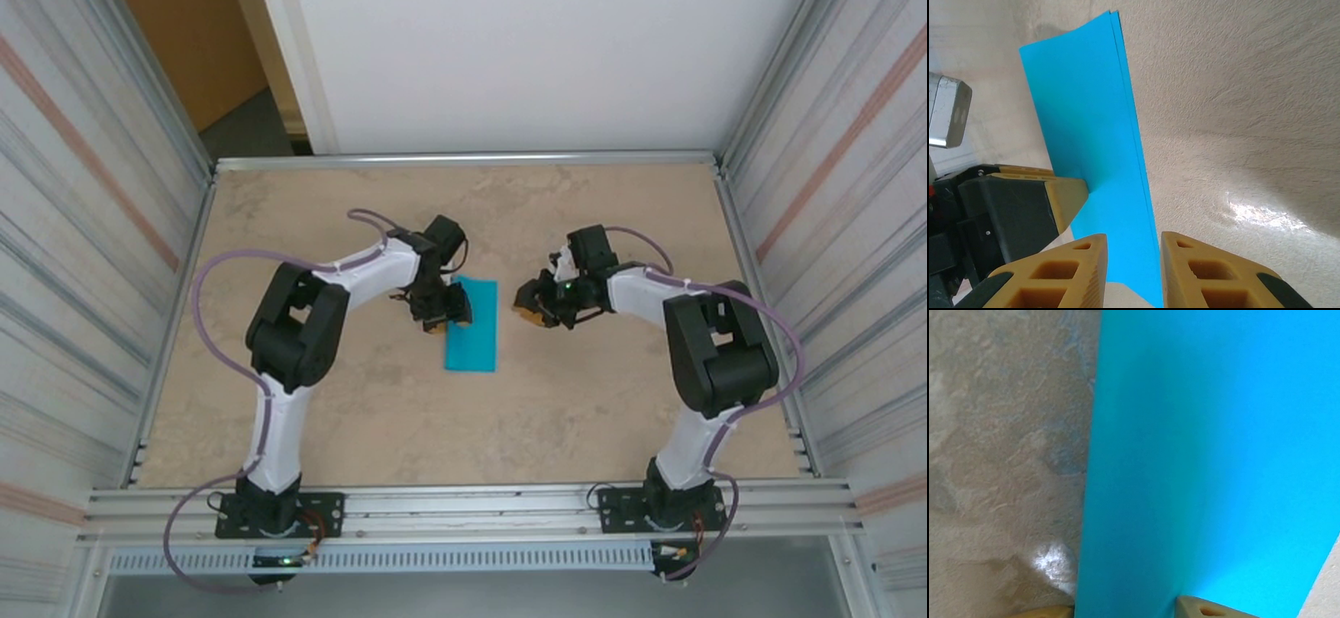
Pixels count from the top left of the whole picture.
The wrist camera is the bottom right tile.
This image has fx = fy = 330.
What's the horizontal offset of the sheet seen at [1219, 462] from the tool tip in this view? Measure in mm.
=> 24 mm to the right.
